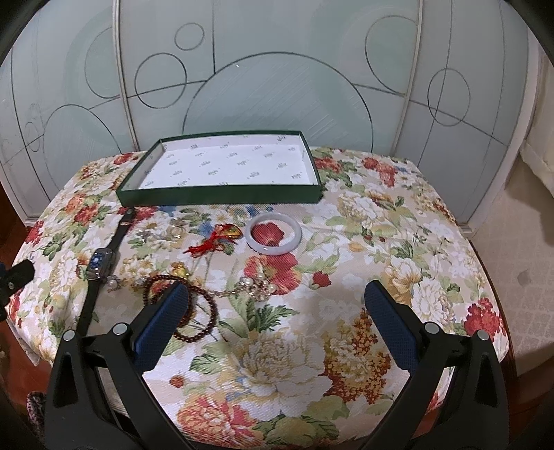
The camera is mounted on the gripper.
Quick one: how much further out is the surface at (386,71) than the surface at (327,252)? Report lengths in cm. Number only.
10.3
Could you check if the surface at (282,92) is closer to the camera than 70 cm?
yep
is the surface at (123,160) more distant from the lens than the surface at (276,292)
yep
